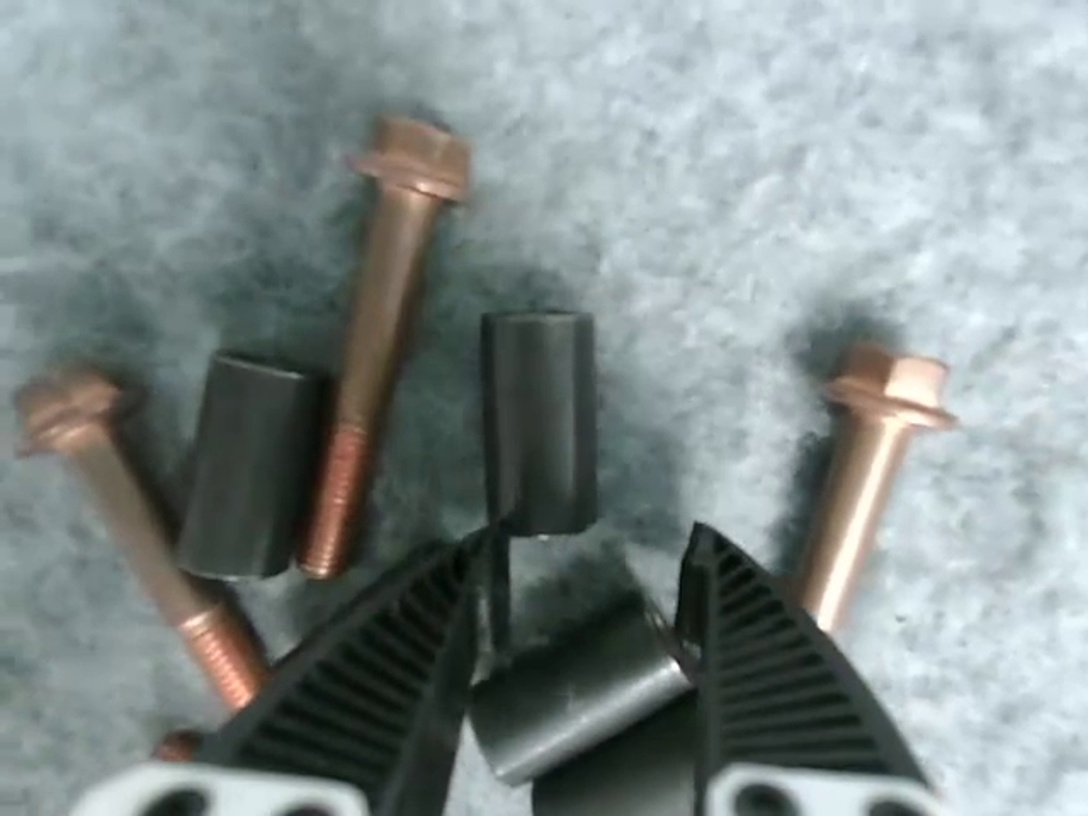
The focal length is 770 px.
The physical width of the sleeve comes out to 16 mm.
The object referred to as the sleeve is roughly 32 mm long.
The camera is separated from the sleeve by 117 mm.
